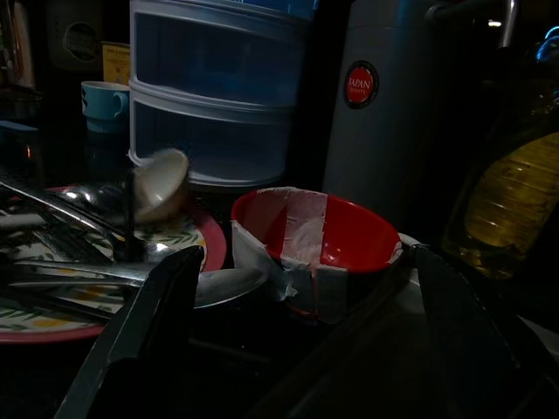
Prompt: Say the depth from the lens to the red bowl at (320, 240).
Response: The camera is 12.6 inches from the red bowl at (320, 240).

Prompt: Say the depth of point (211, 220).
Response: The camera is 13.2 inches from point (211, 220).

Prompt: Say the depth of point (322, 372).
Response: The camera is 10.0 inches from point (322, 372).

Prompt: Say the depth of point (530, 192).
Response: The camera is 14.0 inches from point (530, 192).

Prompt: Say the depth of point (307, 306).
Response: The camera is 8.5 inches from point (307, 306).

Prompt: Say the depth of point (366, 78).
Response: The camera is 14.6 inches from point (366, 78).

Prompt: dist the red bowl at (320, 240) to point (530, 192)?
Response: Approximately 8.8 inches.

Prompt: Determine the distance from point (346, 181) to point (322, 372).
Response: It comes to 8.7 inches.

